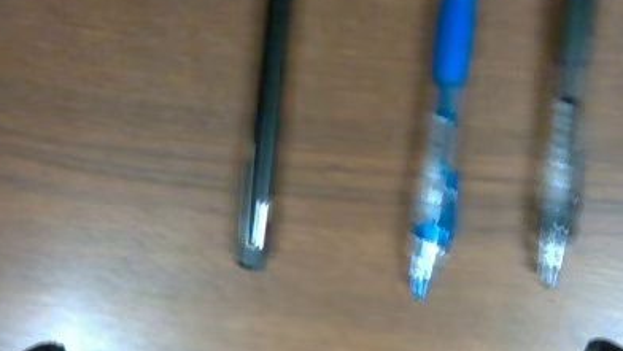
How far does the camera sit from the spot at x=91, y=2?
8.1 in or so.

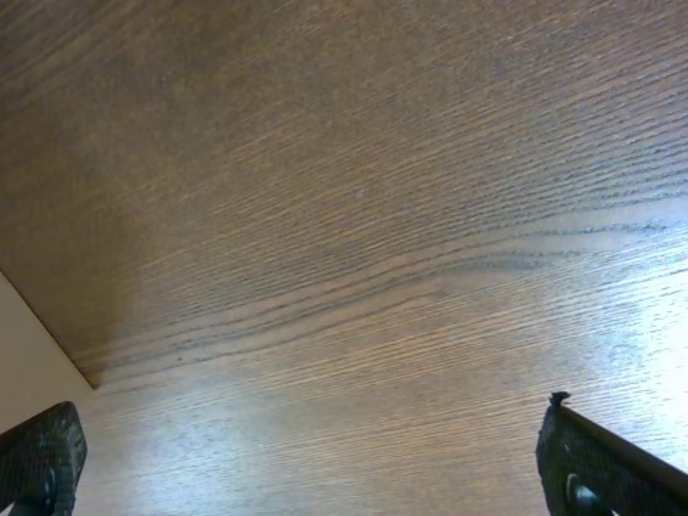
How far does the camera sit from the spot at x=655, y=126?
7.6 in or so.

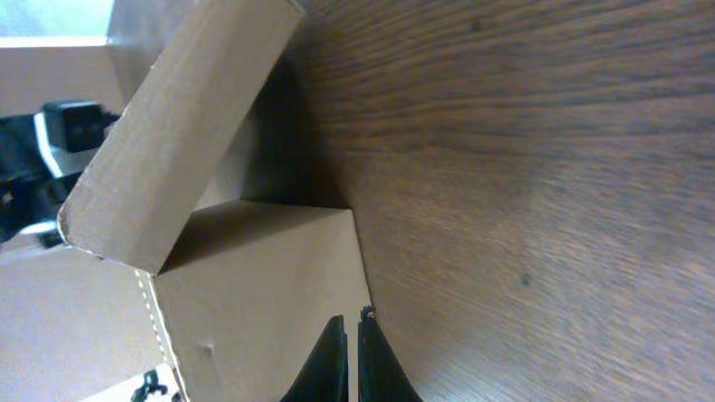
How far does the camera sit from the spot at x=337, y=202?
8.2 in or so.

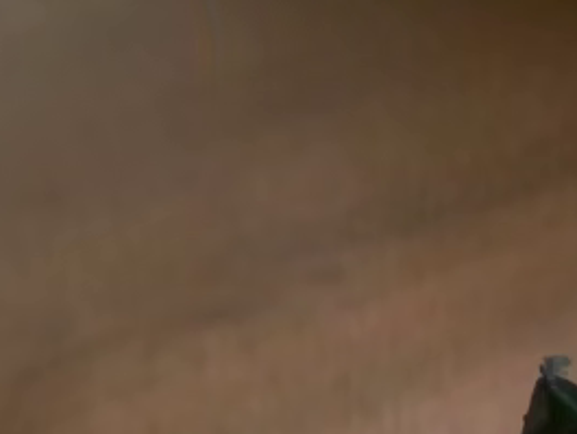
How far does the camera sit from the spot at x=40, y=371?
12.5 in or so.

